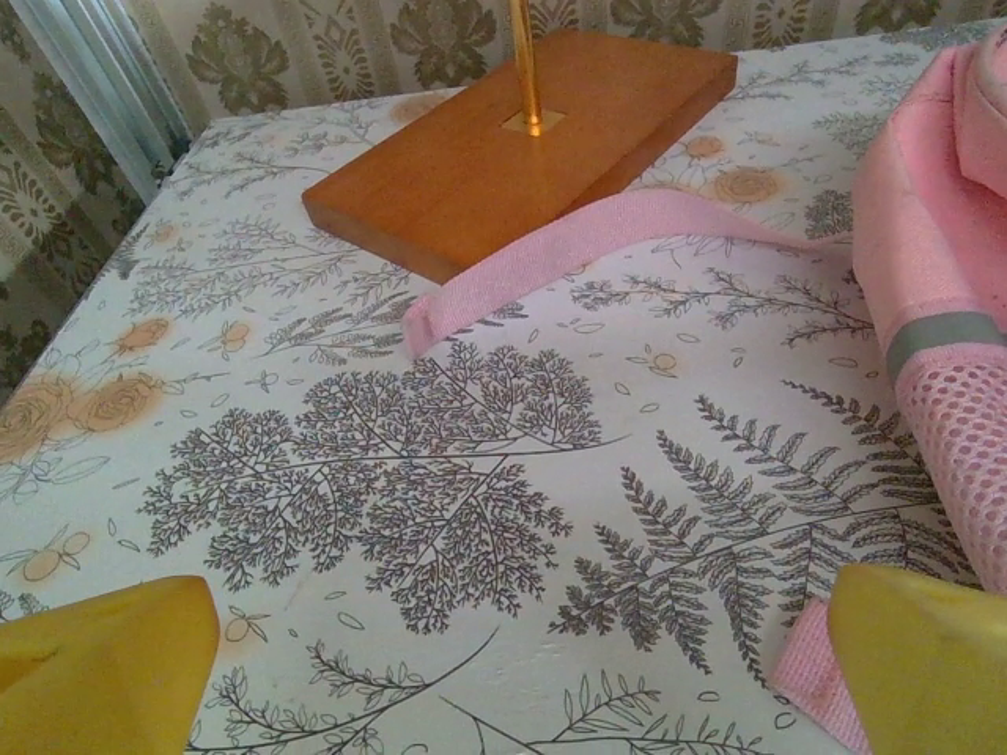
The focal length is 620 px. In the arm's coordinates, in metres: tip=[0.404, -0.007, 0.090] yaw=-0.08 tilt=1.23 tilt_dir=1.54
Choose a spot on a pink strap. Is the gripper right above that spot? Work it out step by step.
Pink strap: at (582, 244)
Going straight down, the gripper lands at: (558, 731)
Error right in the image ≈ 0.021 m
Error up in the image ≈ 0.174 m
Image right, in the arm's axes = (cos(yaw), sin(yaw)) = (cos(-0.08), sin(-0.08)) = (0.997, -0.080)
Image up, in the arm's axes = (-sin(yaw), cos(yaw)) = (0.080, 0.997)
Move = error right · image right + error up · image up = 0.021 · (0.997, -0.080) + 0.174 · (0.080, 0.997) = (0.035, 0.172) m
Target = tip + move = (0.404, -0.007) + (0.035, 0.172) = (0.439, 0.165) m
Length of the move = √(0.035² + 0.172²) = 0.176 m
Lined up (within 0.02 m)? 0.176 ≥ 0.02, so no
